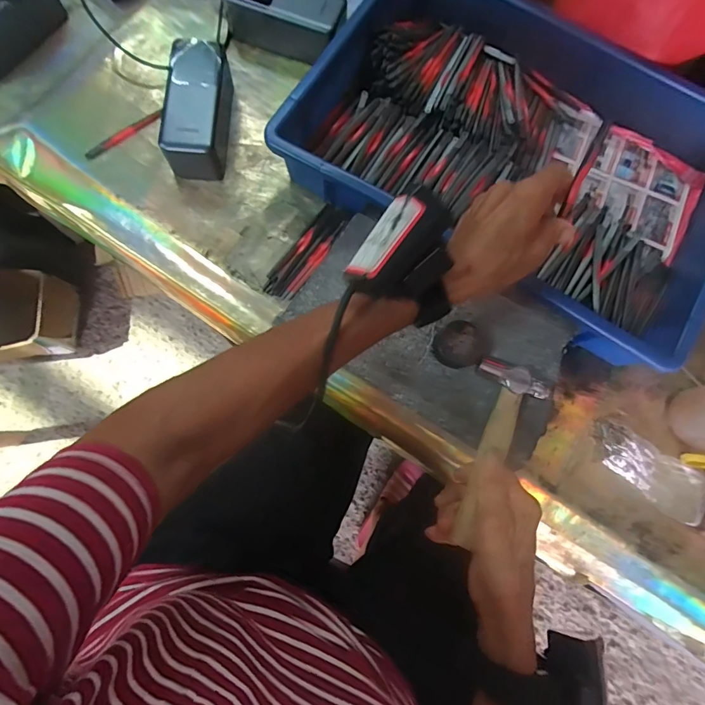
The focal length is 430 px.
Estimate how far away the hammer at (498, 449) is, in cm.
35.1
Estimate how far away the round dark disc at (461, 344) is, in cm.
36.8
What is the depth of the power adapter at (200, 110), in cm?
44.6
